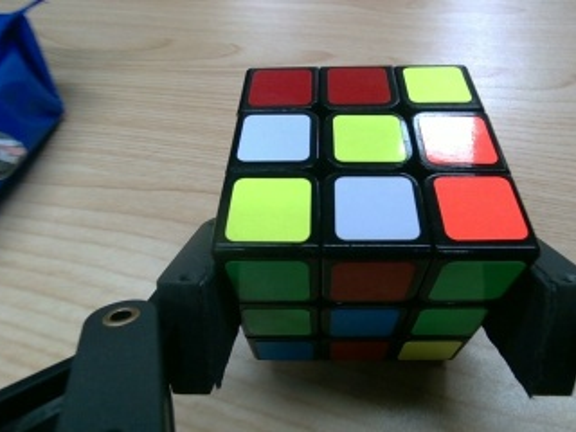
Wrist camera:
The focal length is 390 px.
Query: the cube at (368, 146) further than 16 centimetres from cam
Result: no
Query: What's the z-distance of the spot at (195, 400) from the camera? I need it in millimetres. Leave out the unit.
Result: 111
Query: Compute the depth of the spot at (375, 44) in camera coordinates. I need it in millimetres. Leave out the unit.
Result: 198
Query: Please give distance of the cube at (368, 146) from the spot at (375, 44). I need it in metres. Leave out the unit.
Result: 0.152
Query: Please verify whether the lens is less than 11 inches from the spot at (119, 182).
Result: yes
